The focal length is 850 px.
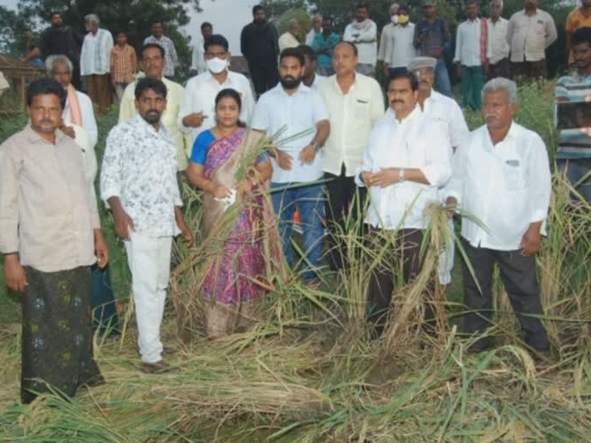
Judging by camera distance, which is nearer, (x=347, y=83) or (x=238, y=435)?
(x=238, y=435)

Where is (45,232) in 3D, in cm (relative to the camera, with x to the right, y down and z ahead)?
(-109, 5, 368)

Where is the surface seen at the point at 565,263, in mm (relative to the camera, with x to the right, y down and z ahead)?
(1402, 218, 4381)

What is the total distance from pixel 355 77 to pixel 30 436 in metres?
3.28

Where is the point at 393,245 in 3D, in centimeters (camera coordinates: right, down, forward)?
(49, 12, 422)

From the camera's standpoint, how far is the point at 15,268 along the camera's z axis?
143 inches

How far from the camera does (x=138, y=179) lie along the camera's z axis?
413cm

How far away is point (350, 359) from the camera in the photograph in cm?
399

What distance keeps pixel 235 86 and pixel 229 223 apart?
163cm

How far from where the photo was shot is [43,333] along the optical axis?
376cm

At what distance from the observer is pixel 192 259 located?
4.54 metres

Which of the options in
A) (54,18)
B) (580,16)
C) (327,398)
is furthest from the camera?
(54,18)

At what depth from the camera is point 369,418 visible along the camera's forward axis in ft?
10.8

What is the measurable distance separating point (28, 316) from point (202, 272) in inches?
41.6

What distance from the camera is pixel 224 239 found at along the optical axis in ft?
14.7

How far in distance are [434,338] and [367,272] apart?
0.45 meters

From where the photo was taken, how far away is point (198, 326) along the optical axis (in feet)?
15.1

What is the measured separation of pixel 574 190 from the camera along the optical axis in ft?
13.9

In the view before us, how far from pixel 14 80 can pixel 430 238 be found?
913 cm

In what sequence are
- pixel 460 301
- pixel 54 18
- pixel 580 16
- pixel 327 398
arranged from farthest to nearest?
1. pixel 54 18
2. pixel 580 16
3. pixel 460 301
4. pixel 327 398

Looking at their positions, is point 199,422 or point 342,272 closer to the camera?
point 199,422

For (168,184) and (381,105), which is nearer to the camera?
(168,184)

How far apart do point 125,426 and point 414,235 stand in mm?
1746
